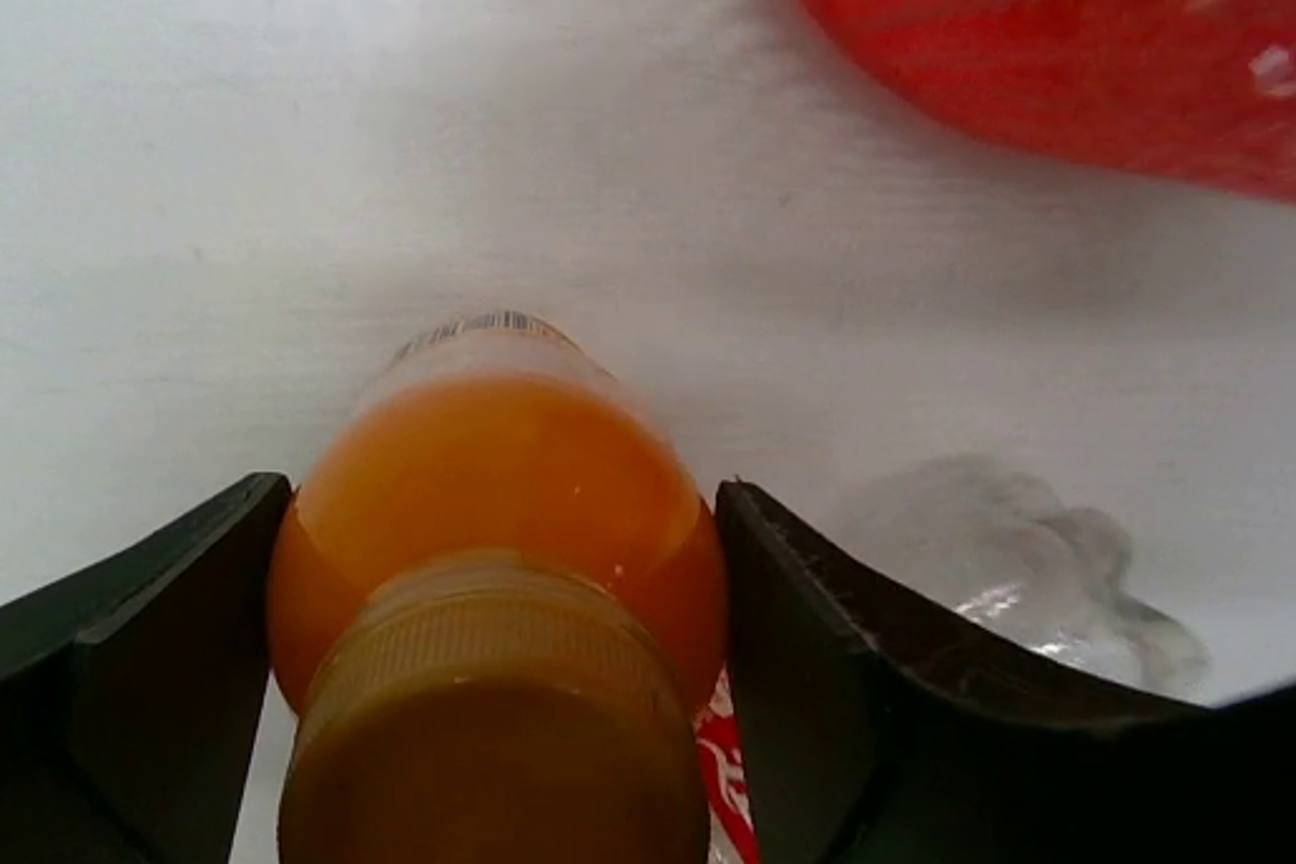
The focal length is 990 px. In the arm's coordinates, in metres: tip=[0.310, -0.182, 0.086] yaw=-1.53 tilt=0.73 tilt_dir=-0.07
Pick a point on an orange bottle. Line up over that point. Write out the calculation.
Orange bottle: at (501, 594)
Where the gripper would land: (500, 502)
Offset right in the picture: about -0.003 m
Offset up in the picture: about 0.008 m, ignoring height (the point only appears below the landing spot because of the viewpoint)
Picture right, in the arm's axes = (cos(yaw), sin(yaw)) = (cos(-1.53), sin(-1.53)) = (0.041, -0.999)
Picture up, in the arm's axes = (-sin(yaw), cos(yaw)) = (0.999, 0.041)
Move = offset right * picture right + offset up * picture up = -0.003 * (0.041, -0.999) + 0.008 * (0.999, 0.041) = (0.008, 0.003) m
Target = tip + move = (0.310, -0.182) + (0.008, 0.003) = (0.318, -0.179) m
Length of the move = sqrt(0.008^2 + 0.003^2) = 0.009 m
Lined up to begin with (within 0.02 m)? 0.009 < 0.02, so yes
